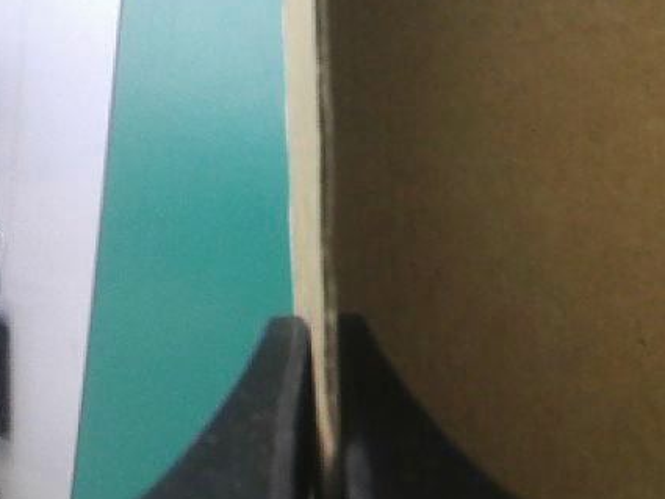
Prompt: Is it the case that pixel x=30, y=66 lies farther from the camera than pixel x=229, y=66?
Response: yep

Prompt: Which is closer to the camera if you compare pixel x=221, y=197 and pixel x=86, y=246?
Response: pixel x=221, y=197

Prompt: depth of pixel x=41, y=3
Response: 7 ft

Prompt: How much is the distance from pixel x=229, y=66 to pixel x=86, y=246?
Response: 6 ft

